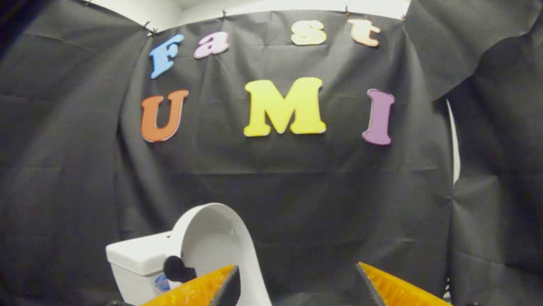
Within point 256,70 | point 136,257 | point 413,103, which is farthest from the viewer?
point 256,70

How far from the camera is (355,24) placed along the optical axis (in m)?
1.05

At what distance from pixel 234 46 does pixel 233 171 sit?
83.1 cm

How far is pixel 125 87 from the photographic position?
119.1cm

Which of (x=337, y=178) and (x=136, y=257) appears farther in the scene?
(x=337, y=178)

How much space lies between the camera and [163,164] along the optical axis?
115.4cm

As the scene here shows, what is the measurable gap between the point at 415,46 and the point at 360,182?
0.91 meters

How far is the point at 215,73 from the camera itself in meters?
1.17

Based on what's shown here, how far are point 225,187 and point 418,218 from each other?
3.200 feet

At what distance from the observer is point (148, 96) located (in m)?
1.23

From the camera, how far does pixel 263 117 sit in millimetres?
1079

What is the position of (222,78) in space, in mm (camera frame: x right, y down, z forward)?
(-276, -478, 1153)

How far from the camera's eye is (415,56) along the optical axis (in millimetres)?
910

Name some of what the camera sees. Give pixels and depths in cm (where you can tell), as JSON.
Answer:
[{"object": "small dark knob", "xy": [176, 268]}, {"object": "white tank", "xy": [135, 268], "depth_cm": 28.3}]

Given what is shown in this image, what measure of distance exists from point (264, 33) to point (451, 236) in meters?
1.60

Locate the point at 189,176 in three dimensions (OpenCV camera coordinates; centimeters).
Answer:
(-43.8, 13.1, 112.8)

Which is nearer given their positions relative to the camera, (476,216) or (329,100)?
(476,216)

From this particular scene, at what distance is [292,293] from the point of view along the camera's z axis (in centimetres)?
100.1
